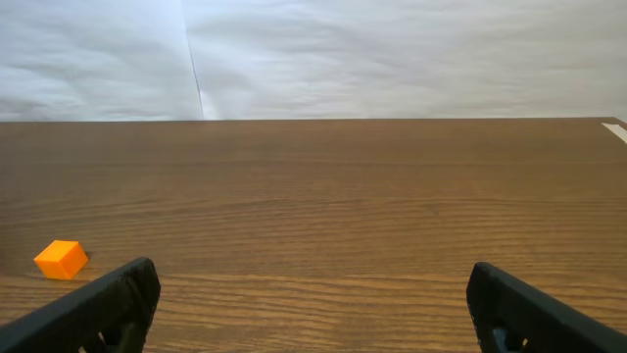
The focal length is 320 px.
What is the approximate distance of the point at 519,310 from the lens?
0.247 feet

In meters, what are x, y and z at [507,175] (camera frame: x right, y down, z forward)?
(0.282, -0.007, 0.460)

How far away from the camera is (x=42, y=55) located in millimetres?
585

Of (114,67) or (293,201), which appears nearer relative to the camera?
(293,201)

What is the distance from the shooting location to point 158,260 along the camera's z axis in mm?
336

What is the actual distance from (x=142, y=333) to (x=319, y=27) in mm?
551

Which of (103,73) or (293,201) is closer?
(293,201)

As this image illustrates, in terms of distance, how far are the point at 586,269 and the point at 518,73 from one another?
0.402 meters

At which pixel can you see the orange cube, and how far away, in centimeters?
(60,259), 30.5 centimeters

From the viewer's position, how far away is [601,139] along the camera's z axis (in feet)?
1.786

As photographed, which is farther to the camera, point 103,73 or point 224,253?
point 103,73

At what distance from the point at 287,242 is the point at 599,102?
0.665 metres

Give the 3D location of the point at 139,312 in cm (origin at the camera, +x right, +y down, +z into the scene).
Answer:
(-4.8, 3.7, 8.9)

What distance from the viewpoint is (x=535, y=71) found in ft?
1.893

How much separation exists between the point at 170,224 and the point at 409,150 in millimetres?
375

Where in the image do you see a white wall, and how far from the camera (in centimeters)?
(393, 59), 57.2 centimeters

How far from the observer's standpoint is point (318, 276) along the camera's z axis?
315mm

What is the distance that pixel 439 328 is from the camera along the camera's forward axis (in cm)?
26.4

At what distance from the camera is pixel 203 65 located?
0.588m
